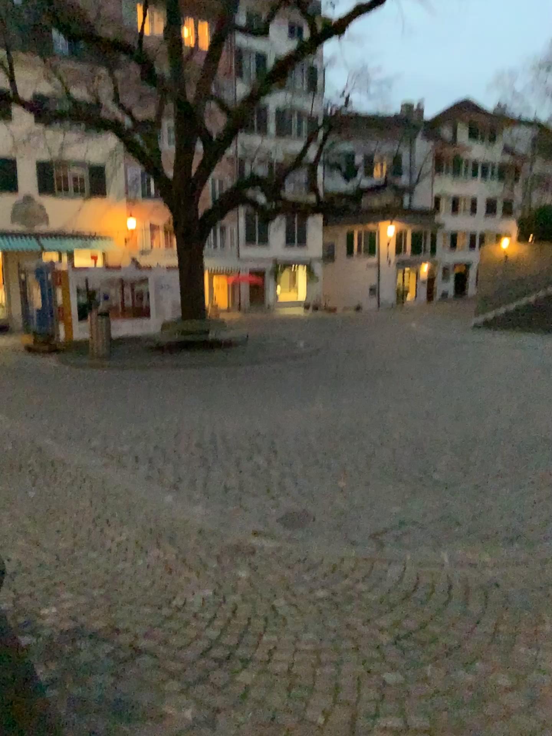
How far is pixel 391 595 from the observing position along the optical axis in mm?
3230

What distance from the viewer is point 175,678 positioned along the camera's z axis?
2371mm

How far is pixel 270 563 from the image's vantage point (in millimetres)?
3656

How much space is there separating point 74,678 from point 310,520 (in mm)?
2301

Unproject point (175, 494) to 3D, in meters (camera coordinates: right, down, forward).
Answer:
(-0.82, 1.10, 4.98)

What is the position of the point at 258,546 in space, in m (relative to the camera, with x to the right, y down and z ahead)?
(-0.10, 1.21, 3.94)

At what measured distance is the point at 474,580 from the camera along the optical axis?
134 inches

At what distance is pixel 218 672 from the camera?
243cm

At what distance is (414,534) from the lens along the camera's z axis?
409 centimetres

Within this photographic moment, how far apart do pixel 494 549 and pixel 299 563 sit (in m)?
1.25

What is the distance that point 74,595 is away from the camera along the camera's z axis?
314 cm

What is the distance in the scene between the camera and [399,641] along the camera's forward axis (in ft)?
9.00

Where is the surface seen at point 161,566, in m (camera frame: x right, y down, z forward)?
(-0.67, 1.22, 3.58)

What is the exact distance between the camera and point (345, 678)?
2424 millimetres
